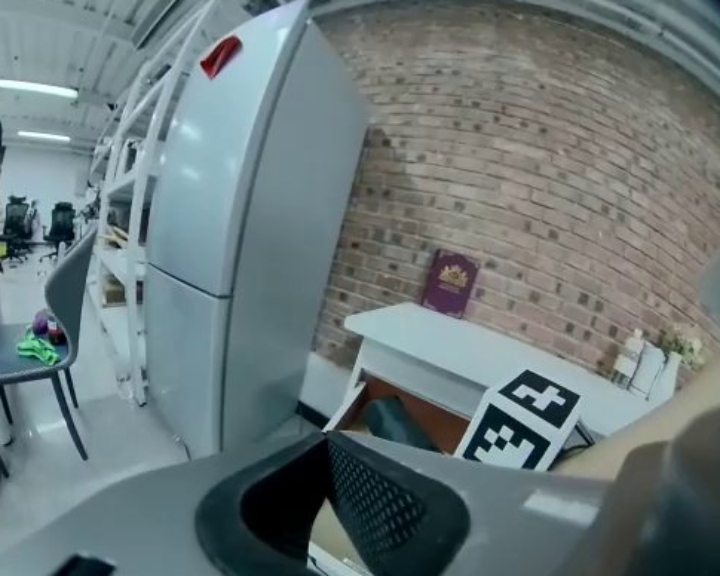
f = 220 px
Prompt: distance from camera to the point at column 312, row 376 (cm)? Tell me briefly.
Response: The estimated depth of the point at column 312, row 376 from the camera is 103.9 cm.

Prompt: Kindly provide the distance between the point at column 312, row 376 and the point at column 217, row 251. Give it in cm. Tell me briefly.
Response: Straight-line distance, the point at column 312, row 376 to the point at column 217, row 251: 79.1 cm.

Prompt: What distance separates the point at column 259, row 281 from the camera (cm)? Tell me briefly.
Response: The z-distance from the camera to the point at column 259, row 281 is 58.6 cm.

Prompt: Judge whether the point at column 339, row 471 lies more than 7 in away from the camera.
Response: no

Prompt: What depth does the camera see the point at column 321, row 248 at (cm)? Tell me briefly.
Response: The depth of the point at column 321, row 248 is 84.9 cm.

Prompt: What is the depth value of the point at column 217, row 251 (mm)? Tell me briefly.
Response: From the lens, the point at column 217, row 251 is about 461 mm away.

